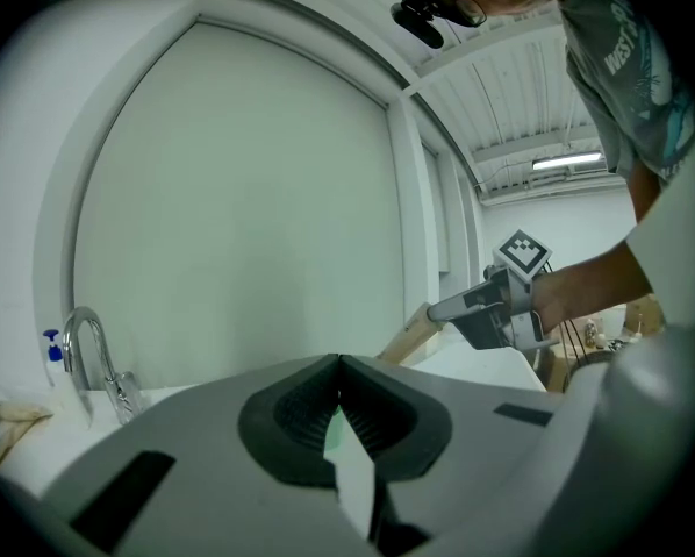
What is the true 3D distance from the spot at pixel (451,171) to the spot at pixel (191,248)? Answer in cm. 234.6
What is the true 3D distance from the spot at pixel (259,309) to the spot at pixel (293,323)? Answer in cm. 13.8
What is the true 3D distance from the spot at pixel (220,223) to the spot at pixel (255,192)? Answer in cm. 16.5
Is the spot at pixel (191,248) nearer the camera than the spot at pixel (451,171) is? yes
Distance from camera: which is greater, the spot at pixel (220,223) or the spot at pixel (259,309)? spot at pixel (259,309)
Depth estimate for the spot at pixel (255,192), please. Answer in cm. 51.9
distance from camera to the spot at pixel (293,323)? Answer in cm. 61.8
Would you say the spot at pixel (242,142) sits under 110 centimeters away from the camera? yes
